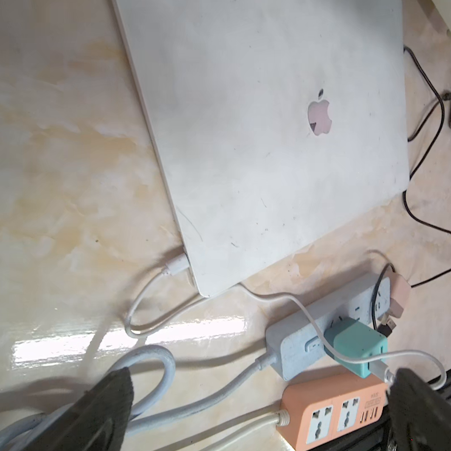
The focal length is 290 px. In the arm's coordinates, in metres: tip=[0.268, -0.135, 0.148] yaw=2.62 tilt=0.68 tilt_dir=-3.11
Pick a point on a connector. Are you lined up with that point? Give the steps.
Connector: pixel (177, 265)
Spot straight below the gripper: (152, 284)
Error right in the picture ≈ 0.018 m
Error up in the picture ≈ 0.011 m
Picture right, in the arm's axes = (cos(yaw), sin(yaw)) = (cos(2.62), sin(2.62)) = (-0.867, 0.498)
Picture up, in the arm's axes = (-sin(yaw), cos(yaw)) = (-0.498, -0.867)
Move = error right × picture right + error up × picture up = 0.018 × (-0.867, 0.498) + 0.011 × (-0.498, -0.867) = (-0.021, -0.001) m
Target = tip + move = (0.268, -0.135) + (-0.021, -0.001) = (0.247, -0.136) m
Distance to move = √((-0.021)² + (-0.001)²) = 0.021 m
Lined up (within 0.02 m)? 0.021 ≥ 0.02, so no
